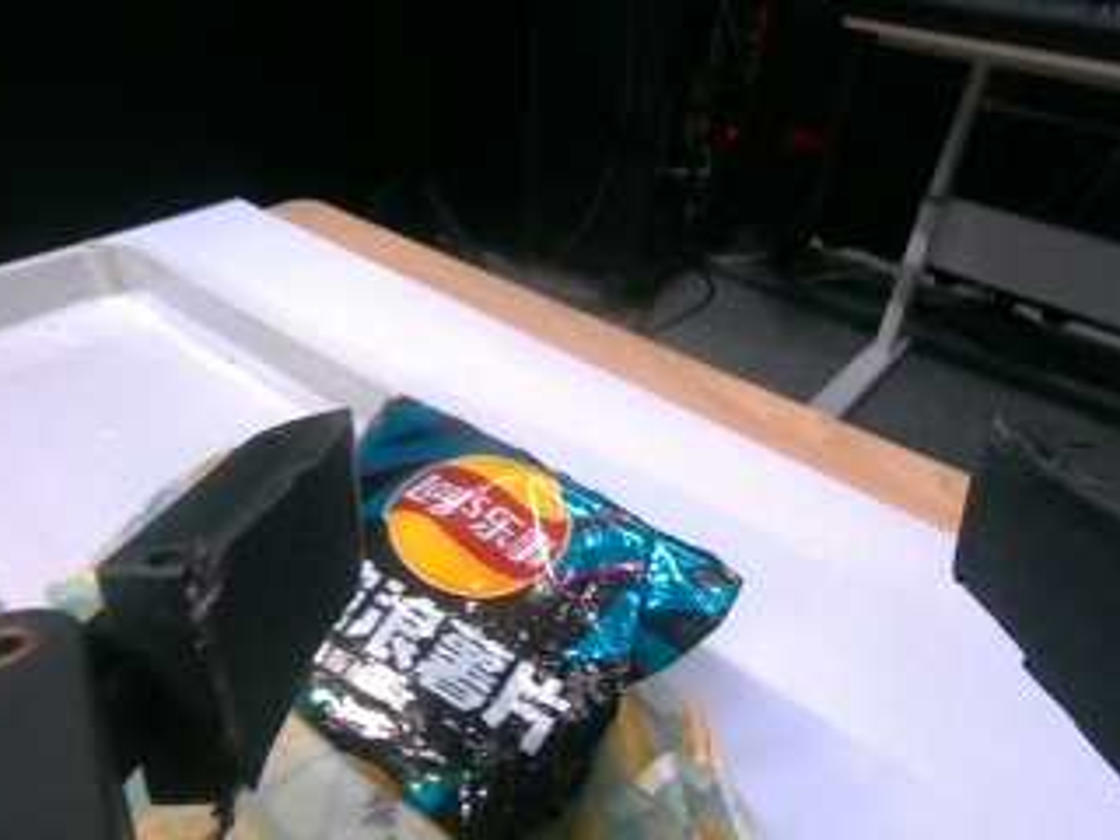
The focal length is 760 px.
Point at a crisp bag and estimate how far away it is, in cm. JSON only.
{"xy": [530, 603], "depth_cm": 23.8}
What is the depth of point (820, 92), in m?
1.801
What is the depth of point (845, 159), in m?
1.759
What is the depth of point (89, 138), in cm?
111.0
